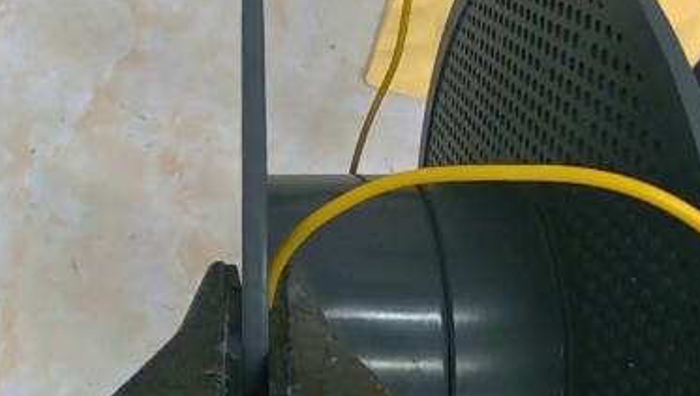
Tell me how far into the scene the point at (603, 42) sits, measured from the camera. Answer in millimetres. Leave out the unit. 157
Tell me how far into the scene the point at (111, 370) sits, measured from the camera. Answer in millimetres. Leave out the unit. 403
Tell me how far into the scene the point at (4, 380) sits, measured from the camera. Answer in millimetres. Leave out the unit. 396
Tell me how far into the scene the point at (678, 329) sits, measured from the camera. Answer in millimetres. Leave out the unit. 135
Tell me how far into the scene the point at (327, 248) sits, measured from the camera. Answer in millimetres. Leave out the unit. 184
